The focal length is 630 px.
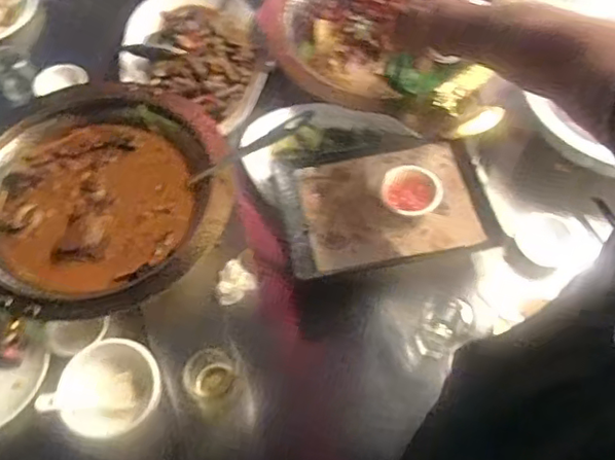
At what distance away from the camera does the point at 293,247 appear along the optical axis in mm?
726

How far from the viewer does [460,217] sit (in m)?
0.740

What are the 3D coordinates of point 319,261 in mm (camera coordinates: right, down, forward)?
(14, 37, 718)

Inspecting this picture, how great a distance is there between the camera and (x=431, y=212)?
0.753 metres

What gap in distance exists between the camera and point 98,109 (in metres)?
0.852

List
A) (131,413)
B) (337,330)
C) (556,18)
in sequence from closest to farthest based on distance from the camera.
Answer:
(556,18)
(131,413)
(337,330)

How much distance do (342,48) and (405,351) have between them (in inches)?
17.29

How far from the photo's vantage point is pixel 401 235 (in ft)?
2.438

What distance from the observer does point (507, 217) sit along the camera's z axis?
0.772 m

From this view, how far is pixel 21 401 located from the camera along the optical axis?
69.4 centimetres

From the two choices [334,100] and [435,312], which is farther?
[334,100]

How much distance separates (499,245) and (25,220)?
0.584 m

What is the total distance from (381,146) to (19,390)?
0.526 meters

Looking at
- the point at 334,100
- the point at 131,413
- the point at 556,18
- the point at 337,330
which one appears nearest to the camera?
the point at 556,18

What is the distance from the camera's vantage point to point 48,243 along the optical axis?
2.537ft

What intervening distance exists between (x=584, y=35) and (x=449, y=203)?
0.278m

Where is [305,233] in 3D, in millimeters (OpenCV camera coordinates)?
(-2, 4, 742)

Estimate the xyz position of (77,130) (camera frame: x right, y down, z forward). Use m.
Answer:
(-0.310, -0.135, 0.844)

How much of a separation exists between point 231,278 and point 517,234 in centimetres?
35.0

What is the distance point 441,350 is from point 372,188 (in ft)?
0.689

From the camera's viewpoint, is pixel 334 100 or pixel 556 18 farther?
pixel 334 100

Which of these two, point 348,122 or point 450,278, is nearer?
point 450,278

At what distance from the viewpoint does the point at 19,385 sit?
0.698m
